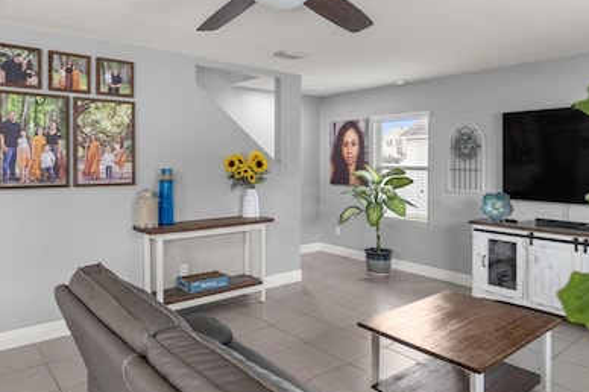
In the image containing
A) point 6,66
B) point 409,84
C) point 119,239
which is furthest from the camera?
point 409,84

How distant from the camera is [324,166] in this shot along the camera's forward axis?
6.82m

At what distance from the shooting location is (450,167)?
528 centimetres

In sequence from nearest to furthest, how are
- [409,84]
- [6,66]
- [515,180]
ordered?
[6,66] < [515,180] < [409,84]

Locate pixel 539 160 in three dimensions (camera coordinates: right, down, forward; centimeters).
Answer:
(234, -37, 446)

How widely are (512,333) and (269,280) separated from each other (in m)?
2.78

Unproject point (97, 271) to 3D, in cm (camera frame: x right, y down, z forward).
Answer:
(-88, 33, 193)

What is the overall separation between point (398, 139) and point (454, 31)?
2555 mm

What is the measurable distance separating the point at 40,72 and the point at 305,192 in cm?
430

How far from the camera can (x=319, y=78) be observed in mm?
5218

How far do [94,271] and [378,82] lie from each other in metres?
4.51

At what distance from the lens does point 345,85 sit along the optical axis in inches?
228

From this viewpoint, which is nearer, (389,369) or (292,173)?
(389,369)

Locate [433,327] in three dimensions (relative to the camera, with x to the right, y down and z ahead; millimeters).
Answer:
(749, 707, 2575)

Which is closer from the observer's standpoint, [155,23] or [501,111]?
[155,23]

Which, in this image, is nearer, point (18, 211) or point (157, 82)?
point (18, 211)

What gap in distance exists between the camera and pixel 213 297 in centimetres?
398

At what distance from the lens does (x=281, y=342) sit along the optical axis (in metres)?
3.50

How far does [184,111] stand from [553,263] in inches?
138

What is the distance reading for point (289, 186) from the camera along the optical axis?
5041 mm

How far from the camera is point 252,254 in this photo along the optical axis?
15.3ft

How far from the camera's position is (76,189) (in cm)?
345

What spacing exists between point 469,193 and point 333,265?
75.9 inches
